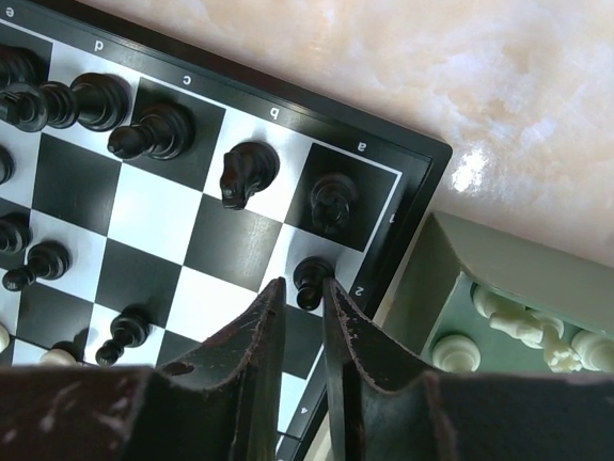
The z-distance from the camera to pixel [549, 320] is 6.4 in.
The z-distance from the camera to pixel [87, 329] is 7.1 in.
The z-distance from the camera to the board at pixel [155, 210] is 6.2 in.
